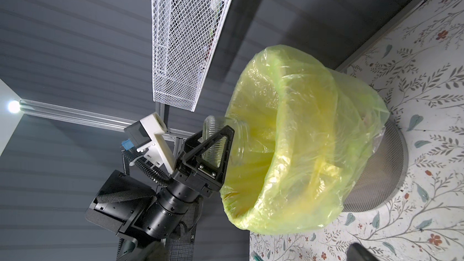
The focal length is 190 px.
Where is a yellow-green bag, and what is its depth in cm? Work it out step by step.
Position in the image: (315, 116)
Edges: (255, 232), (326, 68)
Apparent size = sqrt((326 - 255)^2 + (232 - 68)^2) = 179 px
Real size: about 20.5 cm
Distance from the camera = focal length * real size / apparent size = 190 * 20.5 / 179 = 21.8 cm
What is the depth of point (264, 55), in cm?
27.2
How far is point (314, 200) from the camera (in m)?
0.231
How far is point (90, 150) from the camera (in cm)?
75.4
